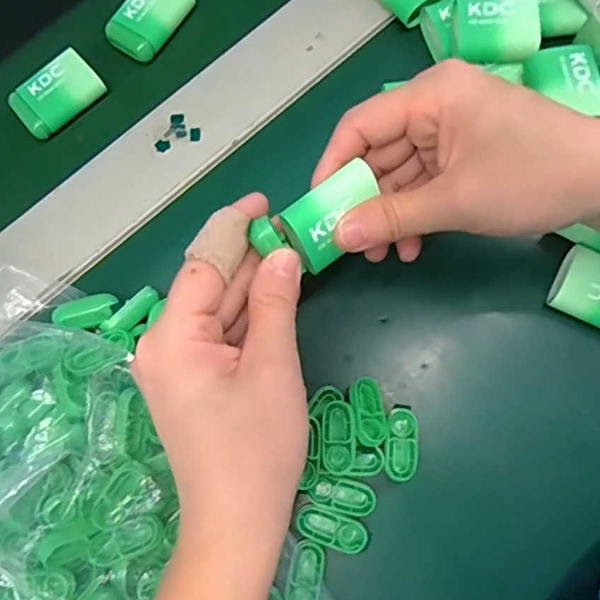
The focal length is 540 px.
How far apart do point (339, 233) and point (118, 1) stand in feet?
0.752

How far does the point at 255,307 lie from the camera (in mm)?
210

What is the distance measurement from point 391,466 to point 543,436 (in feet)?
0.273

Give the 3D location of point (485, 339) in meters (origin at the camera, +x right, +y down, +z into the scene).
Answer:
(0.098, 0.022, 0.287)

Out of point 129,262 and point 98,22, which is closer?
point 129,262

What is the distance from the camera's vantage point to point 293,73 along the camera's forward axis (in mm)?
324

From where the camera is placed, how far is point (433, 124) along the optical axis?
0.710 feet

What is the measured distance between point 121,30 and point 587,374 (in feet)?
1.067

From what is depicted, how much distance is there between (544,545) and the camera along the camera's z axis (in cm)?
26.0

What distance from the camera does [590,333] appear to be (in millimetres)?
278

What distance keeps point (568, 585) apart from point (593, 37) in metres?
0.272

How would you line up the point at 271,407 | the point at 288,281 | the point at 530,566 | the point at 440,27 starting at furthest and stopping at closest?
the point at 440,27, the point at 530,566, the point at 288,281, the point at 271,407

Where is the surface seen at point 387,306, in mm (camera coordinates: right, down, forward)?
(47, 4, 295)

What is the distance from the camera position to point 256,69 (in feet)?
1.066

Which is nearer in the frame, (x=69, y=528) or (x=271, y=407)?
(x=271, y=407)

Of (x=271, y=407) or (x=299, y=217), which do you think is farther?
(x=299, y=217)

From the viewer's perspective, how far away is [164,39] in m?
0.330

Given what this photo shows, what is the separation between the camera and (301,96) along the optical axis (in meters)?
0.321

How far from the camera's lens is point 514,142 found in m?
0.198

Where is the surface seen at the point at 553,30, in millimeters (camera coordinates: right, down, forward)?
(144, -153, 319)

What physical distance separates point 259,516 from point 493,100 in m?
0.172

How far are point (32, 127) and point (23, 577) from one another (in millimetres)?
240

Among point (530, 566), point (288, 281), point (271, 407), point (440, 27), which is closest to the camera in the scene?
point (271, 407)
